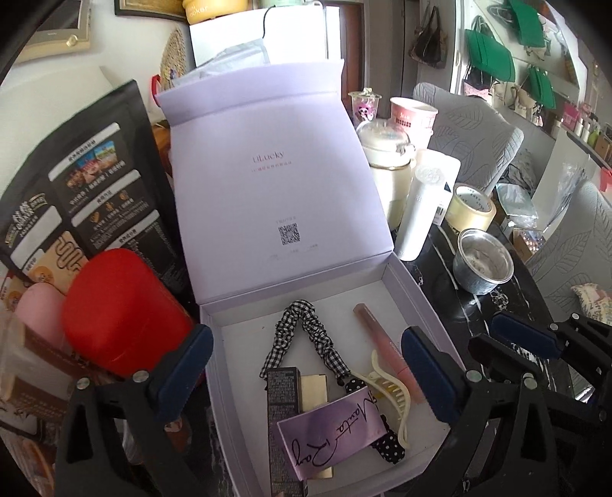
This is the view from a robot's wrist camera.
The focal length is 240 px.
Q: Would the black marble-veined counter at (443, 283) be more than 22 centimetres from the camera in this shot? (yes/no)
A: yes
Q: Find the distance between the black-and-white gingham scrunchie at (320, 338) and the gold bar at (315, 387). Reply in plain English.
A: I get 5.7 centimetres.
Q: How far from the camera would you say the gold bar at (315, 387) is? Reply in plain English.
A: Close to 18.2 centimetres.
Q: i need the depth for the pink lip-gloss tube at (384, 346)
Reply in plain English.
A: Estimated at 22.1 centimetres.
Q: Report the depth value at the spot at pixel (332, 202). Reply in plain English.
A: It's about 24.4 centimetres away.
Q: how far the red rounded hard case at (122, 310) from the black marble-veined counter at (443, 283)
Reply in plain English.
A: Roughly 36.1 centimetres in a straight line.
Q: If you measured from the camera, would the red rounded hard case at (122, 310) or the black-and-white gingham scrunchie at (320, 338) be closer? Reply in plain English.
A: I'd say the red rounded hard case.
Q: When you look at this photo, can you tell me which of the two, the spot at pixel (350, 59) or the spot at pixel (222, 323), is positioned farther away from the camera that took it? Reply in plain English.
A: That's the spot at pixel (350, 59).
